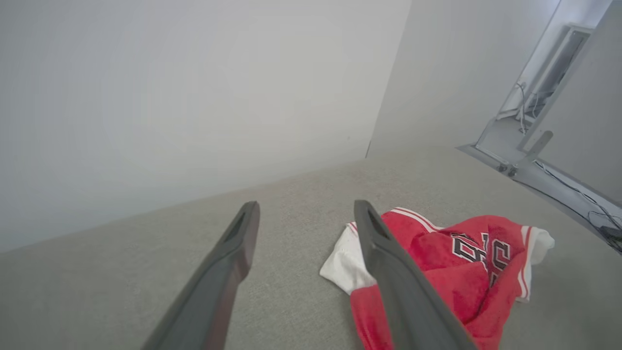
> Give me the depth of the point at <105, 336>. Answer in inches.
8.8 inches
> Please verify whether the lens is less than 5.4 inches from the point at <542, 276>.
no
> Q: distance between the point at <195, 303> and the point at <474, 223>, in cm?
34.8 centimeters
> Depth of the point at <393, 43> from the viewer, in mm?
605 millimeters
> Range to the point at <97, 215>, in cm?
46.7 centimeters
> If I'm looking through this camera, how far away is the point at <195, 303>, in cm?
6.2 centimeters
